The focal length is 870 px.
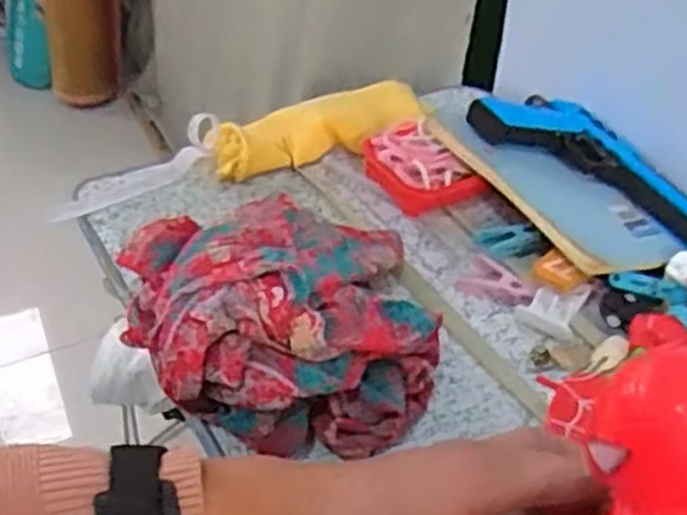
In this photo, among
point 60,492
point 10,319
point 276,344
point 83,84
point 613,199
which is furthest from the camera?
point 10,319

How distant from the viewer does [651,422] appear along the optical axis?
0.290 meters

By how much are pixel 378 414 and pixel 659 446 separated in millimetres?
223

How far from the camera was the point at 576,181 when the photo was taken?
68.0 centimetres

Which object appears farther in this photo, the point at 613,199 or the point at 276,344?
the point at 613,199

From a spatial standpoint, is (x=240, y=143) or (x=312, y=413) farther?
(x=240, y=143)

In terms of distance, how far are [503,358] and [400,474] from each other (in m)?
0.204

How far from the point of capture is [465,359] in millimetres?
569

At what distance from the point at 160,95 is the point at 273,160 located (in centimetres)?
99.8

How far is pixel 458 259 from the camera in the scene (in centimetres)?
64.5

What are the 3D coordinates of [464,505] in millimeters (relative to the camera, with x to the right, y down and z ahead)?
(52, 107, 371)

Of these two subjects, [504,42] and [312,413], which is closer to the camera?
[312,413]

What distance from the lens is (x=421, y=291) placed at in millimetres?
620

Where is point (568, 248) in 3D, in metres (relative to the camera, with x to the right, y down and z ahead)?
(0.152, -0.005, 0.605)

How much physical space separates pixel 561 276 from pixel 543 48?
0.276 metres

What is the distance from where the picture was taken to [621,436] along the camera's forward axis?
29.4 cm

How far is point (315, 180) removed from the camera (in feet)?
2.276

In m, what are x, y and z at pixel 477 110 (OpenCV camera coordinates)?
(0.103, -0.113, 0.693)

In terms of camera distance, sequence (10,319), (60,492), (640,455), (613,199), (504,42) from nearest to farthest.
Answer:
(640,455)
(60,492)
(613,199)
(504,42)
(10,319)

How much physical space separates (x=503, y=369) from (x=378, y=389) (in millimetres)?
103

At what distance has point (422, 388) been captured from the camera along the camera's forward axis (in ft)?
1.710

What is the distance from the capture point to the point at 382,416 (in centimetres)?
49.4
